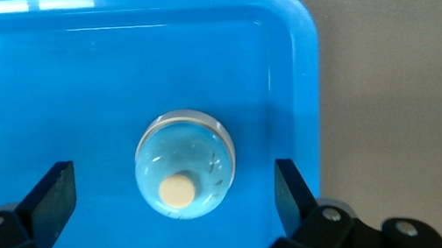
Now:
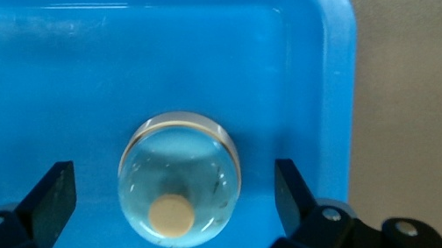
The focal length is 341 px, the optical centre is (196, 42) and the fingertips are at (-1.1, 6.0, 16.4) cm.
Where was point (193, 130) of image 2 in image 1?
[193, 124]
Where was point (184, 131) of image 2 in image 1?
[186, 125]
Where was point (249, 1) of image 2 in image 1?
[235, 17]
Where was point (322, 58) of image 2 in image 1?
[292, 62]
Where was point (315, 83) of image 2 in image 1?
[288, 82]
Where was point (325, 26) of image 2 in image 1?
[293, 37]
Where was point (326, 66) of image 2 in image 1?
[295, 68]
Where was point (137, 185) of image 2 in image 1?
[149, 169]
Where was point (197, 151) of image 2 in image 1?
[196, 140]
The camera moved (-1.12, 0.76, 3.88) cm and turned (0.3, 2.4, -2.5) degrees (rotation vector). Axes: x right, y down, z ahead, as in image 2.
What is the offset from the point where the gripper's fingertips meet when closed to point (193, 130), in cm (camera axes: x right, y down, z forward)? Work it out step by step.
In image 1: (193, 124)
Lens distortion: small
Corrected for the turn = (193, 124) rotated by (-0.3, -2.4, 2.5) degrees = (175, 125)
Shift in x = 175 - 193 = -18 px
Pixels from centre = 175 - 196 = -21 px
Depth = (focal length * move right - pixels from centre * move ahead) / shift = (341 * (-1.12) - (-21) * 3.88) / (-18) = (-381.92 - (-81.48)) / (-18) = -300.44 / (-18) = 16.7 cm
Right of the camera = (x - centre x) * depth / focal length = (193 - 196) * 16.7 / 341 = -0.1 cm
Down from the camera = (y - centre y) * depth / focal length = (130 - 42) * 16.7 / 341 = 4.3 cm
Offset = (right, down, depth) - fingertips = (-0.1, 4.3, 16.7) - (-1.1, 6.0, 16.4) = (1.0, -1.7, 0.3) cm
Between the fingers? maybe
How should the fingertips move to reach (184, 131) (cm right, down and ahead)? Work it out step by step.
In image 1: (186, 125)
Lens distortion: small
Corrected for the turn = (186, 125) rotated by (-0.3, -2.4, 2.5) degrees = (168, 126)
Shift in x = 168 - 184 = -16 px
Pixels from centre = 168 - 196 = -28 px
Depth = (focal length * move right - pixels from centre * move ahead) / shift = (341 * (-1.12) - (-28) * 3.88) / (-16) = (-381.92 - (-108.64)) / (-16) = -273.28 / (-16) = 17.1 cm
Right of the camera = (x - centre x) * depth / focal length = (184 - 196) * 17.1 / 341 = -0.6 cm
Down from the camera = (y - centre y) * depth / focal length = (131 - 42) * 17.1 / 341 = 4.5 cm
Offset = (right, down, depth) - fingertips = (-0.6, 4.5, 17.1) - (-1.1, 6.0, 16.4) = (0.5, -1.5, 0.7) cm
Between the fingers? maybe
